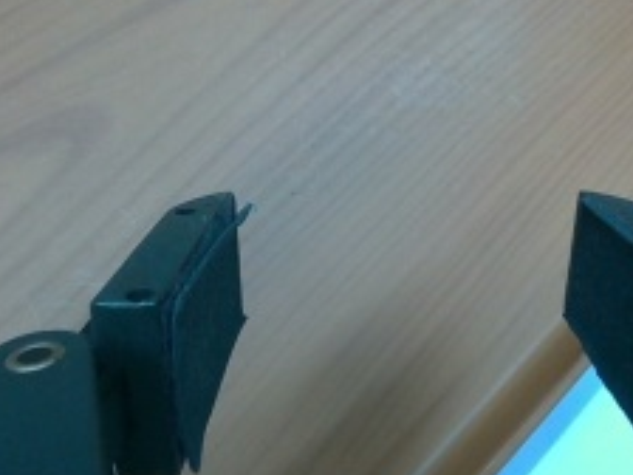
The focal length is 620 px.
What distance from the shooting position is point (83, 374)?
6.5 centimetres

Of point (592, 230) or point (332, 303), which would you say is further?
point (332, 303)

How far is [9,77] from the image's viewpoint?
161mm

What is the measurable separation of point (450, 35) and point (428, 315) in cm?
7.8

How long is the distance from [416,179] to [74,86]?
0.091 metres

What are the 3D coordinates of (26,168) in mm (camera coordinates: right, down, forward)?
(-70, -17, 153)

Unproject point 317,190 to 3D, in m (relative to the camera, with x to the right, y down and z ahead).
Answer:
(0.001, -0.012, 0.150)

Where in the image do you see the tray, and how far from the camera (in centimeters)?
(173, 40), 16.4 centimeters

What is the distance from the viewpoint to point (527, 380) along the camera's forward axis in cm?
13.5

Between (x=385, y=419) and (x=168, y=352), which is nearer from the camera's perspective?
(x=168, y=352)

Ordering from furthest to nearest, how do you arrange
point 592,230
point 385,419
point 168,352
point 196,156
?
point 196,156 > point 385,419 > point 592,230 > point 168,352

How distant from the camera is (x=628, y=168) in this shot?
0.495 ft

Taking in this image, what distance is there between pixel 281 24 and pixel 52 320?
0.310 feet

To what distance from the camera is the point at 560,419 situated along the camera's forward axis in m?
0.132

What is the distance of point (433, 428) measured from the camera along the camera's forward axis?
132mm

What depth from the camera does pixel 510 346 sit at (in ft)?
0.451

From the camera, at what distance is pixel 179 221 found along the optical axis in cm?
8.9

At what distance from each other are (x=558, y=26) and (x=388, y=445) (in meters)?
0.120
